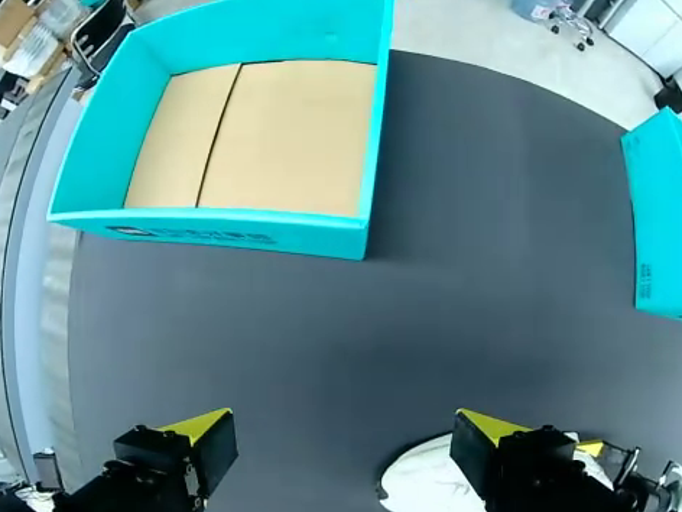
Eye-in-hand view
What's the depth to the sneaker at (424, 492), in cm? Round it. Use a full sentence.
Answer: The estimated depth of the sneaker at (424, 492) from the camera is 24 cm.
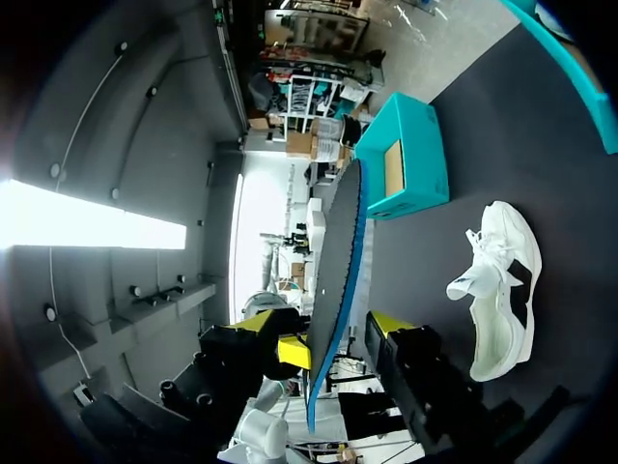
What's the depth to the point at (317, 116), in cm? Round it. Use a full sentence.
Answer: The estimated depth of the point at (317, 116) from the camera is 350 cm.
